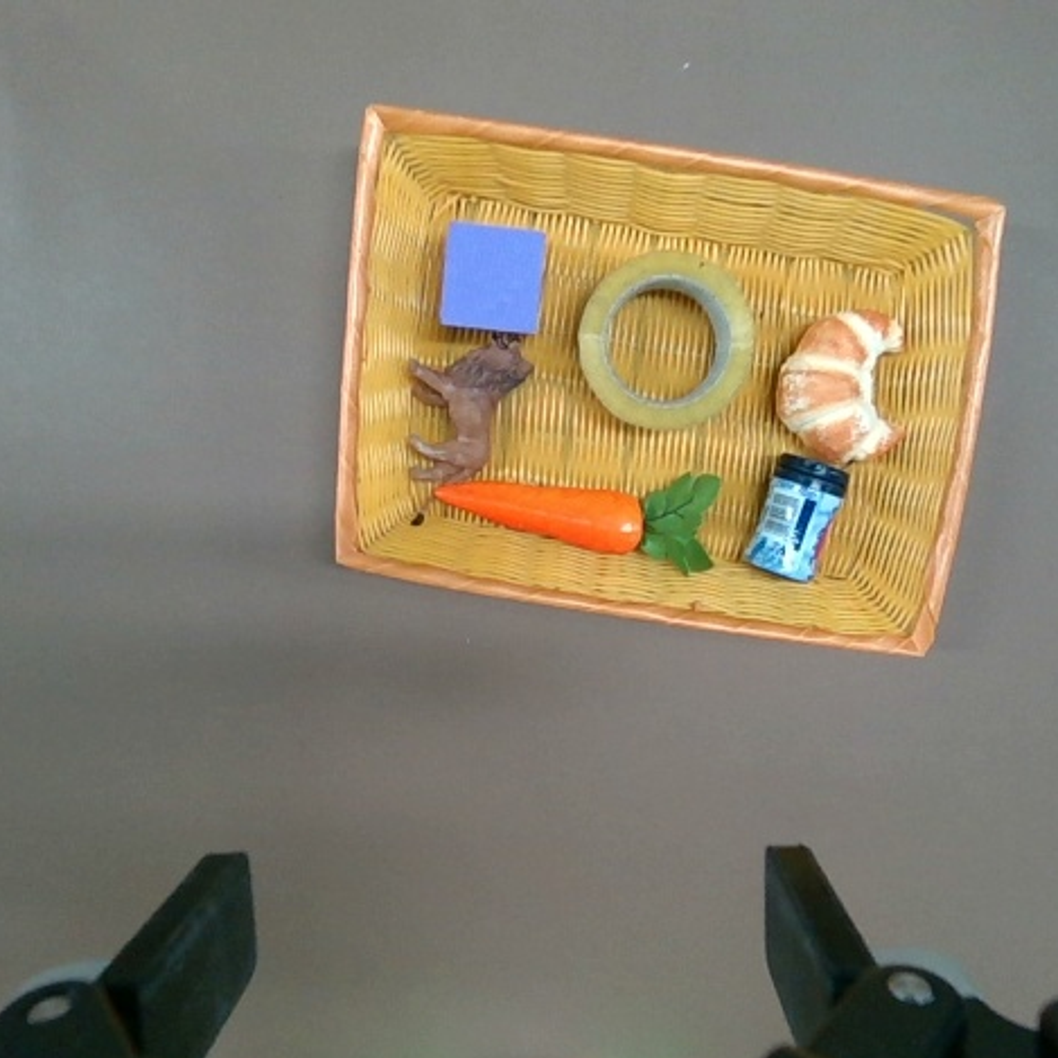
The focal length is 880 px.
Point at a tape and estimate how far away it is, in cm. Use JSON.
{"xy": [677, 271], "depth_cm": 54.5}
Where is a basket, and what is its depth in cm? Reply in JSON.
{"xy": [817, 242], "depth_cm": 57.0}
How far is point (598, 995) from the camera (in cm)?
66.8
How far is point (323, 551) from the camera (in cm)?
62.3
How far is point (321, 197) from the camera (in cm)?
58.7
